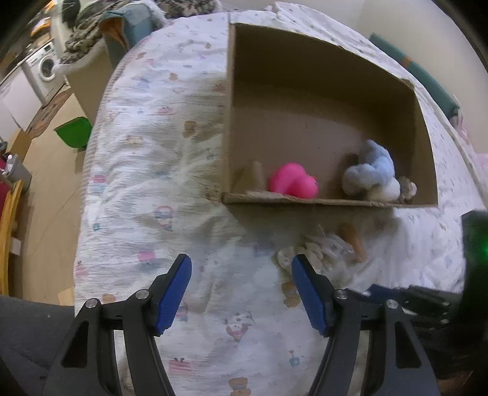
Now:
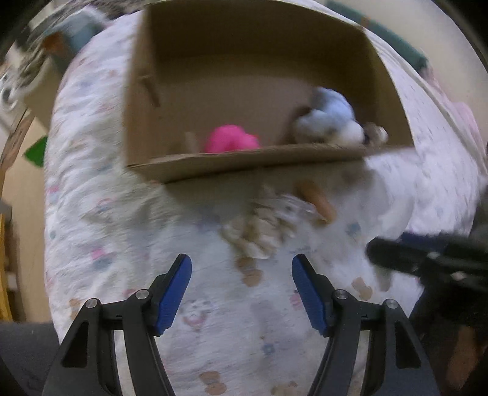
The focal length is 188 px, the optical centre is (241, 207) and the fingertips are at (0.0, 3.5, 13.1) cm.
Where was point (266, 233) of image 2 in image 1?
[314, 265]
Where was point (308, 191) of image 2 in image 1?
[347, 231]
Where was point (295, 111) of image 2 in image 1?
[346, 156]
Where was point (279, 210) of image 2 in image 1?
[326, 247]
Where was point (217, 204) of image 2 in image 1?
[275, 232]
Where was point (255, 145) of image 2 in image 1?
[315, 189]
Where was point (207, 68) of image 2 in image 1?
[274, 100]
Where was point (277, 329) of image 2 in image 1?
[305, 345]
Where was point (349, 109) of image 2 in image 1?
[392, 166]
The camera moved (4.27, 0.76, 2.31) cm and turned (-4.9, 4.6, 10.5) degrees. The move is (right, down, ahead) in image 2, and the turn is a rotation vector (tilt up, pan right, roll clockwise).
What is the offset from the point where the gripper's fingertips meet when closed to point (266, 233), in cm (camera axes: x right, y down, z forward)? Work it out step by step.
Same point in image 1: (314, 265)
Lens distortion: too large to triangulate
Depth by eye ≈ 14.7 cm
Right of the camera = (x - centre x) · depth / focal length = (266 - 241) · 14.7 / 188 = 2.0 cm
Down from the camera = (y - centre y) · depth / focal length = (233 - 207) · 14.7 / 188 = 2.0 cm
From the fingertips = (right, down, depth) - fingertips = (2.0, 2.0, 14.7) - (0.0, 3.5, 13.1) = (2.0, -1.5, 1.6) cm
Between the fingers? no
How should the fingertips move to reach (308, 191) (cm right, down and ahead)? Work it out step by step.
Same point in image 1: (347, 231)
Lens distortion: too large to triangulate
Depth by eye ≈ 18.0 cm
Right of the camera ≈ 6.7 cm
Down from the camera ≈ -1.6 cm
From the fingertips = (right, down, depth) - fingertips = (6.7, -1.6, 18.0) - (0.0, 3.5, 13.1) = (6.7, -5.1, 4.9) cm
Between the fingers? no
